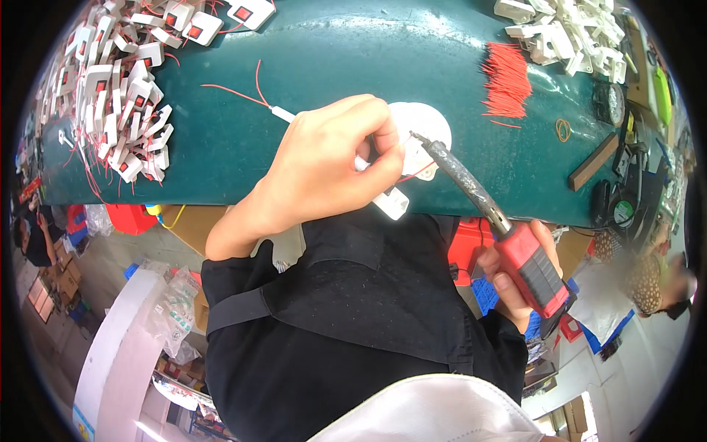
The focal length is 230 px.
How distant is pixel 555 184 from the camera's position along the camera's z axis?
262mm

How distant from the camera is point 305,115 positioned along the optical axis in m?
0.132

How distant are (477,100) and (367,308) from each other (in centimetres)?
27.0

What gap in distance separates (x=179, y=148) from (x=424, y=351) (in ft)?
1.300

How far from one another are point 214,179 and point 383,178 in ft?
0.791

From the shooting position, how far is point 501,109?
0.214m

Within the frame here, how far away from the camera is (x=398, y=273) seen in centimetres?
27.4

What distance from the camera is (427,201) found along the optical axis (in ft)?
0.936

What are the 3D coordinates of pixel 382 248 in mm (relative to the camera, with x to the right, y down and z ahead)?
(36, 38, 316)

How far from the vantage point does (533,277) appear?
121 mm

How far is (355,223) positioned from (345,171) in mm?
243

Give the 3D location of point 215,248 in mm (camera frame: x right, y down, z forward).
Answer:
(-181, 34, 247)

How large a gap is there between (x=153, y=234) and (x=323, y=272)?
1702 mm

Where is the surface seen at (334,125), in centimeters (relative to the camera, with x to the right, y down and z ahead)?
(-1.3, -5.6, 12.2)

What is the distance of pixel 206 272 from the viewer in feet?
0.823

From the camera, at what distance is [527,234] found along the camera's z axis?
124mm

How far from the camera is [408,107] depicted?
0.558ft

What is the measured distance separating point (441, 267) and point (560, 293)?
189 mm
